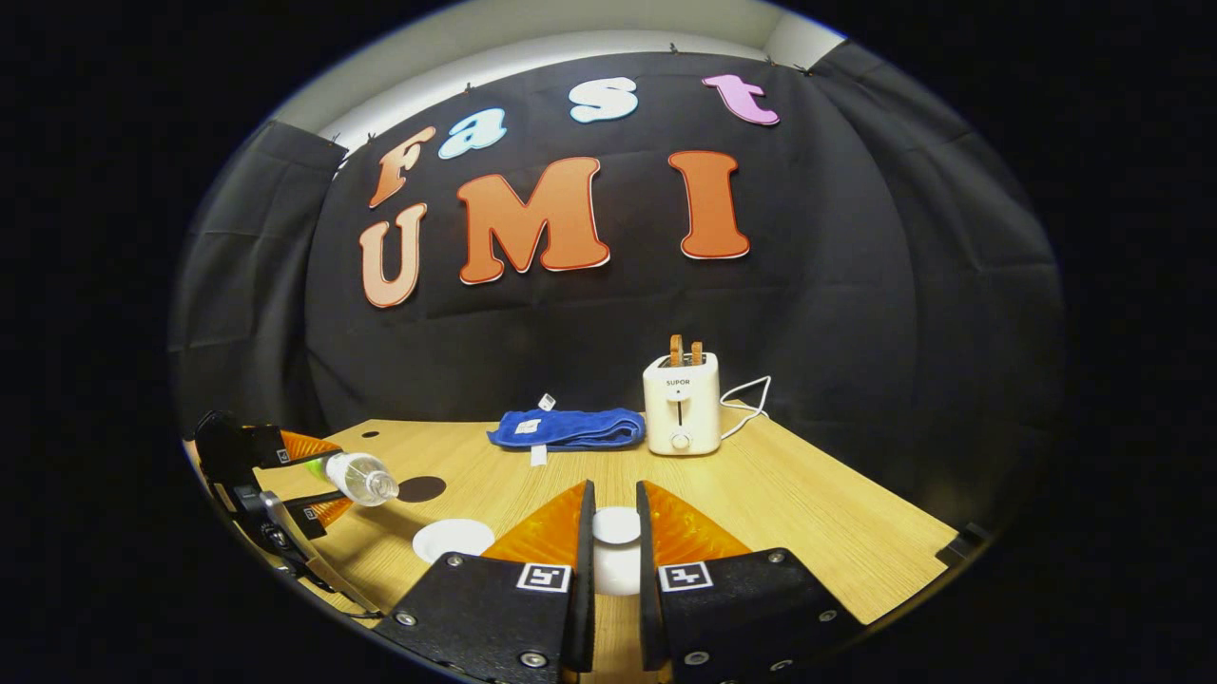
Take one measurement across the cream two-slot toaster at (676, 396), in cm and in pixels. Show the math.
True size ≈ 11.4 cm
Endpoints: (644, 398), (719, 394)
Apparent size = √((719 - 644)² + (398 - 394)²) = 75 px
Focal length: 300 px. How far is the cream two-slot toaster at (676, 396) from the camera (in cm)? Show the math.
Depth = focal length × true size / apparent size = 300 × 11.4 / 75 = 45.6 cm
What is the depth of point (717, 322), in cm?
61.7
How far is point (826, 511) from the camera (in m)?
0.225
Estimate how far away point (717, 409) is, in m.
0.432
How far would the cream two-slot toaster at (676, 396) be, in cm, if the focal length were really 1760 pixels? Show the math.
Depth = focal length × true size / apparent size = 1760 × 11.4 / 75 = 267.5 cm
